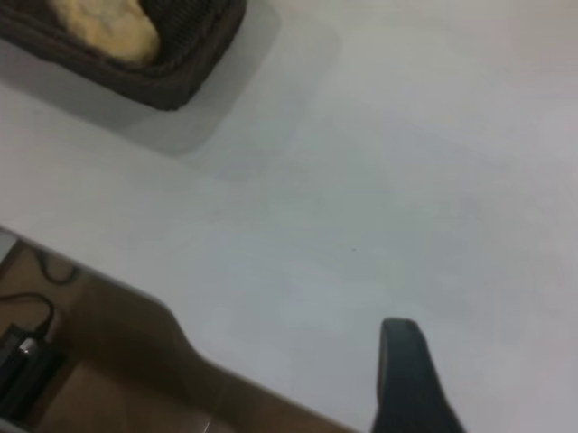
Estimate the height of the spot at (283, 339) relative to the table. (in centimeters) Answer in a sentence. Its height is 0.0 cm.
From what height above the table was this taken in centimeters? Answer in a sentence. It's 41.5 cm up.
